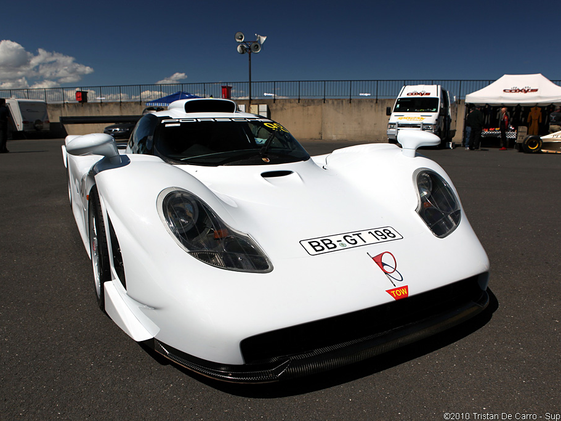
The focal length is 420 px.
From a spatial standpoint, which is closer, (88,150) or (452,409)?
(452,409)

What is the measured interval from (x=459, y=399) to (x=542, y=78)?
1835 cm

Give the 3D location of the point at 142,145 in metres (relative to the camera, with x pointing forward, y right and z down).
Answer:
(3.29, -1.07, -0.50)

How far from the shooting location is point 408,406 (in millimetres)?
1698

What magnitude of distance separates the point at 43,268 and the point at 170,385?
6.07ft

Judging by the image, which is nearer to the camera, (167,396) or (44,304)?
(167,396)

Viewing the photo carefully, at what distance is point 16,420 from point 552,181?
8299mm

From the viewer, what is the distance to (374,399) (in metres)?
1.74

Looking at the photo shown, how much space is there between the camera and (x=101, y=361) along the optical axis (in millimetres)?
2003

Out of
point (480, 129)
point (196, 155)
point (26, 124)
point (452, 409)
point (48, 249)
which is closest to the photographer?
point (452, 409)

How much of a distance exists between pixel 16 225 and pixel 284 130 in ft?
9.61

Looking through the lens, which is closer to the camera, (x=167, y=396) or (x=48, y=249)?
(x=167, y=396)

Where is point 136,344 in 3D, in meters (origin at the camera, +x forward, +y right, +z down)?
(2.15, -0.73, 0.68)

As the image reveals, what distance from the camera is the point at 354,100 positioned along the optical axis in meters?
21.8

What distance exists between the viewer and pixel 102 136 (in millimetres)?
2251

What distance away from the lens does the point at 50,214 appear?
4.76 metres

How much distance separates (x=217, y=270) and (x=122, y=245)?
47 centimetres

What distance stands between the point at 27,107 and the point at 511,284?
24402 millimetres

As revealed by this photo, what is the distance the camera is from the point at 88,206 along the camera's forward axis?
2.62m

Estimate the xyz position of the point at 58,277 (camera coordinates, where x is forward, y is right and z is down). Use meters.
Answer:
(2.96, -1.55, 0.47)

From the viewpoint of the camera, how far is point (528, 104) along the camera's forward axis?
16568 mm

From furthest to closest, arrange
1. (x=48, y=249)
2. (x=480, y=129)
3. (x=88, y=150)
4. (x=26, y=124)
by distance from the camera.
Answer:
1. (x=26, y=124)
2. (x=480, y=129)
3. (x=48, y=249)
4. (x=88, y=150)

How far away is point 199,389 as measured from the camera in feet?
5.92
